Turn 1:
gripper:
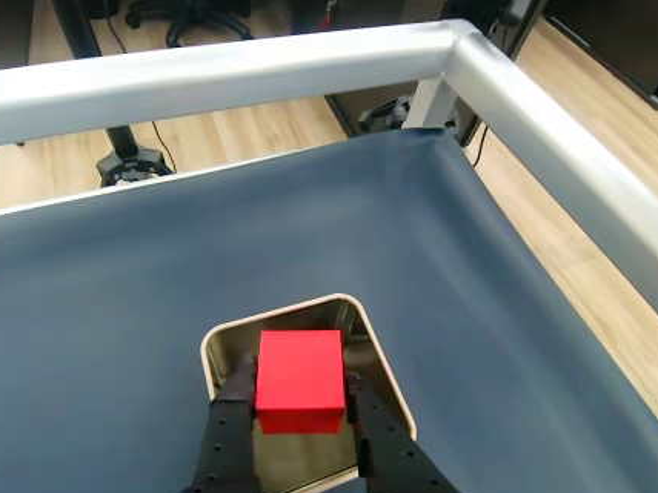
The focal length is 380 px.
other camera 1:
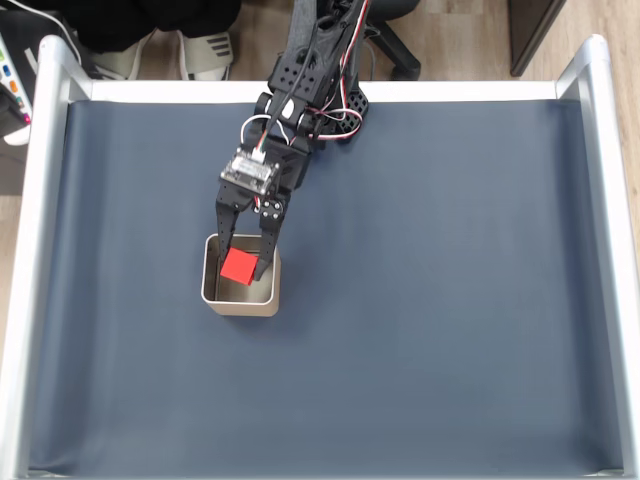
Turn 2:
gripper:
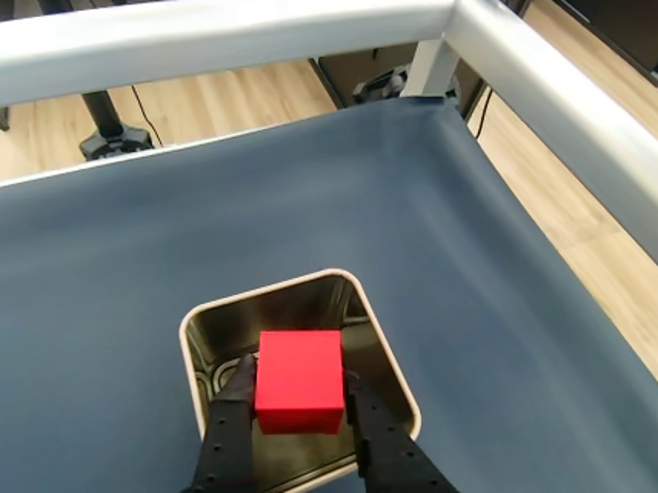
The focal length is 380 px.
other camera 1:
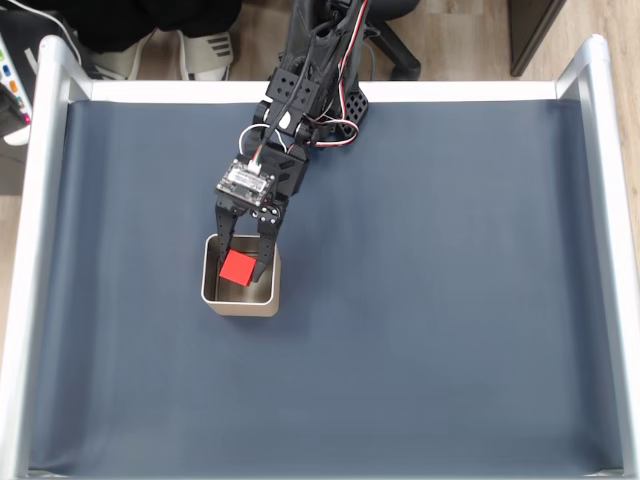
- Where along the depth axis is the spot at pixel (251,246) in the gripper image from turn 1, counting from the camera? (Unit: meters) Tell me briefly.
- Looks like 0.271 metres.
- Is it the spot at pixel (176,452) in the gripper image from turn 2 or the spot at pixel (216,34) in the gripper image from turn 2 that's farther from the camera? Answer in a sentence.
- My answer is the spot at pixel (216,34) in the gripper image from turn 2.
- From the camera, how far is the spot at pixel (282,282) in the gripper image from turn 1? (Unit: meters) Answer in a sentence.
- I'd estimate 0.256 metres.
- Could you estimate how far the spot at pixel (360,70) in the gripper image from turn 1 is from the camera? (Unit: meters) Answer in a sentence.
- It's about 0.279 metres away.
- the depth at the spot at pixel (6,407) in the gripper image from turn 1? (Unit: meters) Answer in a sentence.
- Its depth is about 0.186 metres.
